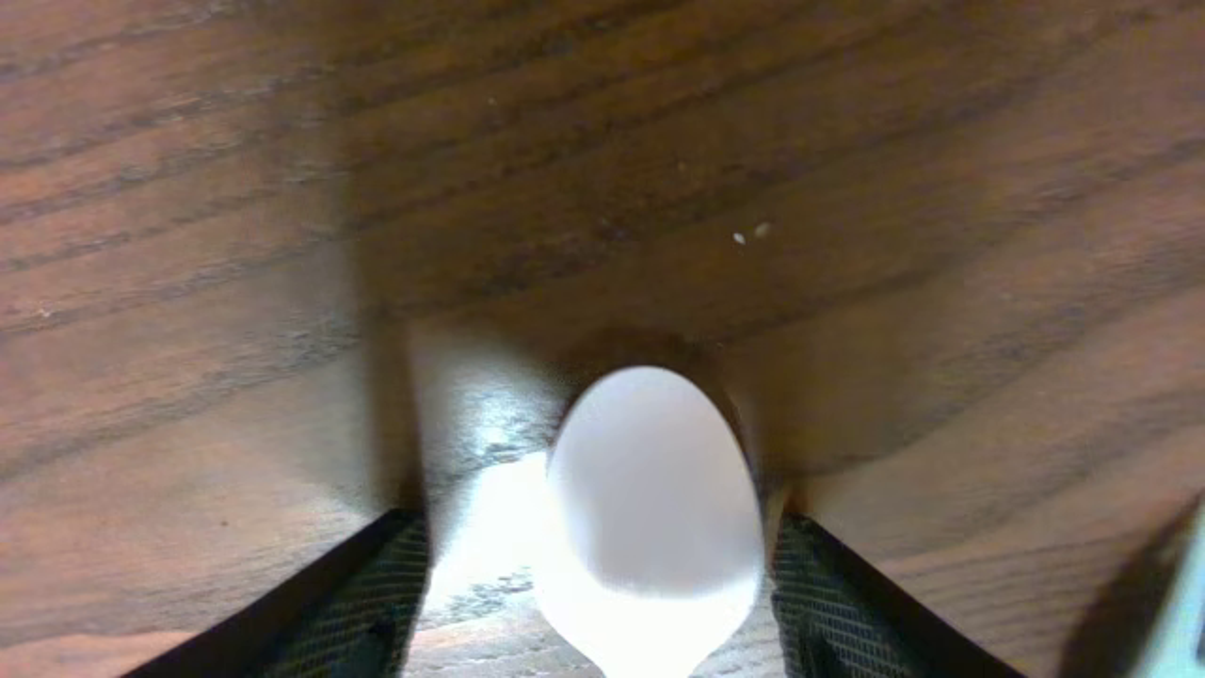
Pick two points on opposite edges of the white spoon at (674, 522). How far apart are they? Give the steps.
Real size ≈ 3.0 cm
Endpoints: (548, 522), (759, 522)
Size in the image = 759 - 548 = 211 px
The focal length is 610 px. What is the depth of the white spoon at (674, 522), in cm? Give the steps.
Distance = focal length · real size / size in the image = 610 · 3.0 / 211 = 8.7 cm
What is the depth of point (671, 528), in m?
0.084
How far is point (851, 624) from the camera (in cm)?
7.3
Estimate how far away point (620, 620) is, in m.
0.090
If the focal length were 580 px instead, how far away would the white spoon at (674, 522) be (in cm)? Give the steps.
Distance = focal length · real size / size in the image = 580 · 3.0 / 211 = 8.2 cm
